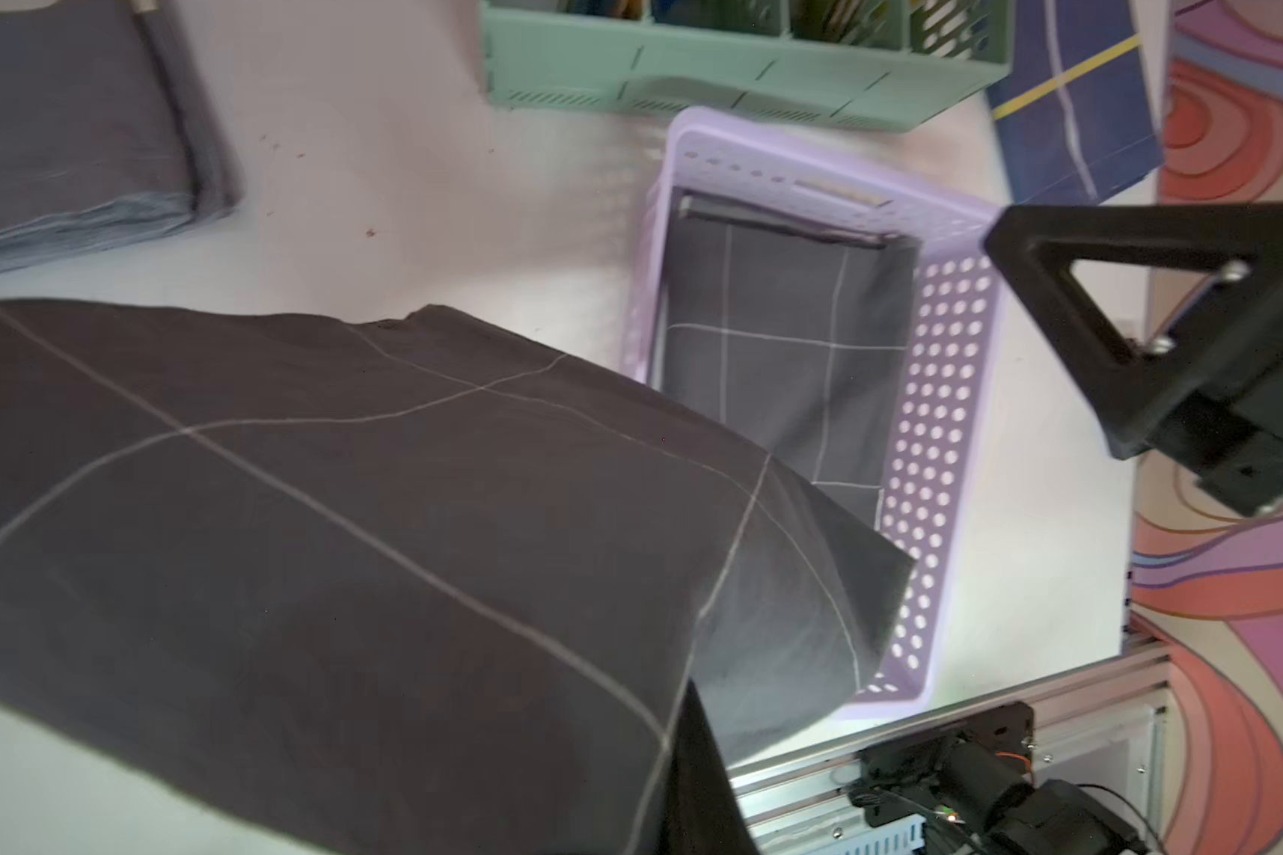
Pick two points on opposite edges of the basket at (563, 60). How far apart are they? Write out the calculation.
True size ≈ 32.3 cm
Opposite edges: (484, 54), (1011, 54)
Apparent size = 1011 - 484 = 527 px
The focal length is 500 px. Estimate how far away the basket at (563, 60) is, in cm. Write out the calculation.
Depth = focal length × true size / apparent size = 500 × 32.3 / 527 = 30.6 cm
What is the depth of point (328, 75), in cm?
29.5
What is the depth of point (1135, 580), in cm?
58.9
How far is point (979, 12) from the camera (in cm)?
33.3
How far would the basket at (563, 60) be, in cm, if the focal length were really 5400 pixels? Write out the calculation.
Depth = focal length × true size / apparent size = 5400 × 32.3 / 527 = 331.0 cm
